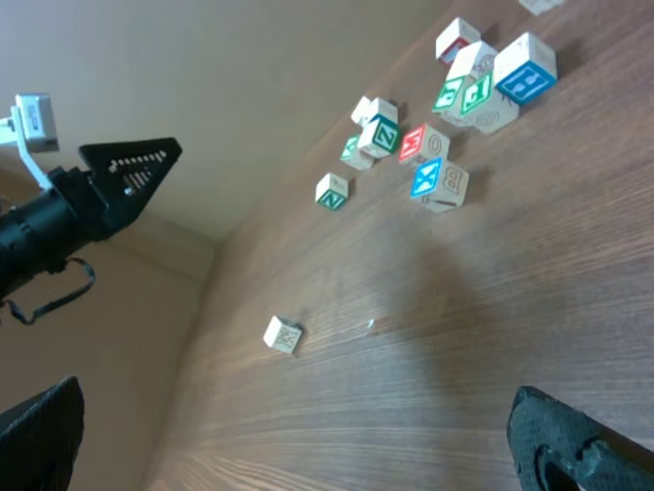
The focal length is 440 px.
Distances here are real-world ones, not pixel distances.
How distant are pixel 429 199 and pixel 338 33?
1.069 feet

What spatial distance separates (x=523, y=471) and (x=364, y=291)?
339mm

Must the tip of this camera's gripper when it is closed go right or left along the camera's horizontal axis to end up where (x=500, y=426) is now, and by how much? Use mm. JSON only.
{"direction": "right", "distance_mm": 102}

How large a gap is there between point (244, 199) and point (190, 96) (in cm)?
29.0

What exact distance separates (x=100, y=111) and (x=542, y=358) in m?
0.791

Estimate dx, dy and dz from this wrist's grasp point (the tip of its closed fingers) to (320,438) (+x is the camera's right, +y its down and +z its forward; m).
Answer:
(0.001, 0.137, 0.298)

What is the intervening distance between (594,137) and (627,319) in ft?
0.384

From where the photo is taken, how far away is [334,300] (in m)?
0.475

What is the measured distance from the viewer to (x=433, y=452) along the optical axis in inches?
11.09

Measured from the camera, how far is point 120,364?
933 mm

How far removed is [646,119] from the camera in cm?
25.2

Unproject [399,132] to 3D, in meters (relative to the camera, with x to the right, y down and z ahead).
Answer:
(0.080, -0.125, 0.499)

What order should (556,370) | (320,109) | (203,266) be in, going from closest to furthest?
(556,370), (320,109), (203,266)

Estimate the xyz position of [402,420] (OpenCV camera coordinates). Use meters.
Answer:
(0.053, 0.124, 0.316)

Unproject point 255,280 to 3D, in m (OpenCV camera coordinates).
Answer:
(-0.121, 0.058, 0.737)

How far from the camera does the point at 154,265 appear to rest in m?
1.044

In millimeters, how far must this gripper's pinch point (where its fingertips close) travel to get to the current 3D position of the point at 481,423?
204

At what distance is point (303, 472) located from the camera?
0.394 metres

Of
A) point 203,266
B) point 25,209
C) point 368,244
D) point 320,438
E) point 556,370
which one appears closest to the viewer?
point 556,370

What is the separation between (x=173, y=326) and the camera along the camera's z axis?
1.021 meters

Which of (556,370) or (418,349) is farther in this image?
(418,349)

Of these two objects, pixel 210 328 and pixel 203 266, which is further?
pixel 203 266

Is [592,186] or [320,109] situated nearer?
[592,186]

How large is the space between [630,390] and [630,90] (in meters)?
0.172

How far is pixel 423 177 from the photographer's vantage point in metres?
0.363

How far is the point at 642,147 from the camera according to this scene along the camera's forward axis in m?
0.246

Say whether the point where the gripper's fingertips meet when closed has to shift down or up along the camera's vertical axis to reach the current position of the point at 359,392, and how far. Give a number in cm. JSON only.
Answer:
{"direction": "down", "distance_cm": 8.8}
